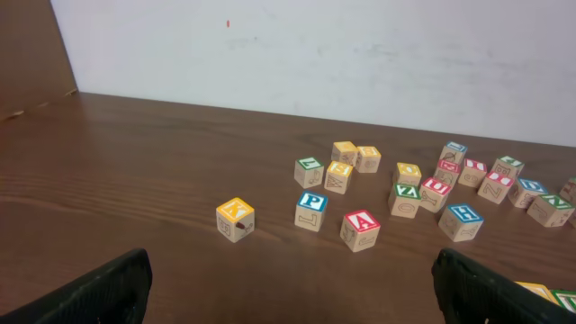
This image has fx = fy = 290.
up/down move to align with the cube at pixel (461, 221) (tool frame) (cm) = 12.9 down
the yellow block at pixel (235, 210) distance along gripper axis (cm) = 18.7
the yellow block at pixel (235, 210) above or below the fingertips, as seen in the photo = above
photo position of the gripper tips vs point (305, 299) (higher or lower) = higher
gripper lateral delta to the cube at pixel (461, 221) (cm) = 19.0 to the right
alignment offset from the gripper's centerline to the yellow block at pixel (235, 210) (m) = 0.058 to the left, then 0.111 down
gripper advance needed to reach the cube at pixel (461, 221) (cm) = 19.0
